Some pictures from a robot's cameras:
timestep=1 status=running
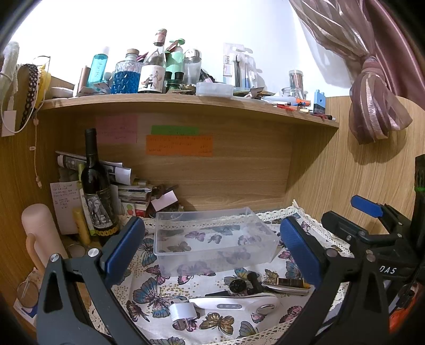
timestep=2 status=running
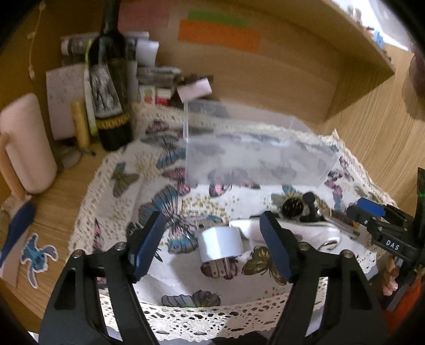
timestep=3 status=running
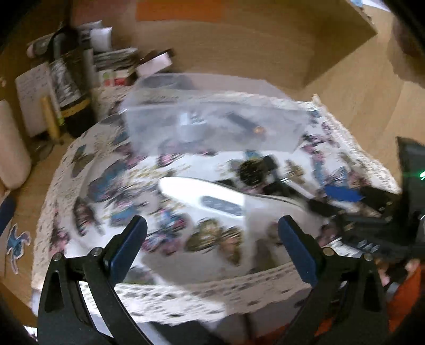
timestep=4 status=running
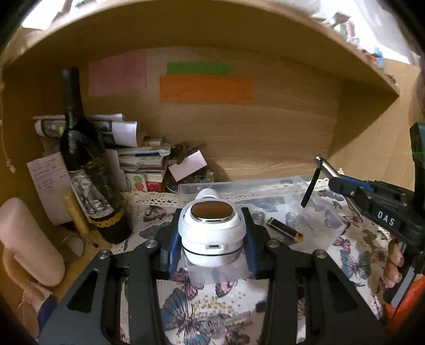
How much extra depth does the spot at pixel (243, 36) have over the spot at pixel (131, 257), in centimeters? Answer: 15.7cm.
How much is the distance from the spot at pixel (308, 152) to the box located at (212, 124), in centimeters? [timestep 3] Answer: 19.8cm.
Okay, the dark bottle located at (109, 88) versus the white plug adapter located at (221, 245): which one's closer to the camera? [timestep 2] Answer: The white plug adapter.
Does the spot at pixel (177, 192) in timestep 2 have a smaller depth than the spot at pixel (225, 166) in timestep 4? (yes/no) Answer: Yes.
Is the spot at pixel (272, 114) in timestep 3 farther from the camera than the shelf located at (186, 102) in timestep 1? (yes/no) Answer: No.
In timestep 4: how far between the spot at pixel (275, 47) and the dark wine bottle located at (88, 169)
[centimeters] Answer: 39.7cm.
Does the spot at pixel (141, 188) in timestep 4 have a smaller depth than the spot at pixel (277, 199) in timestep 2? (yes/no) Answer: No.
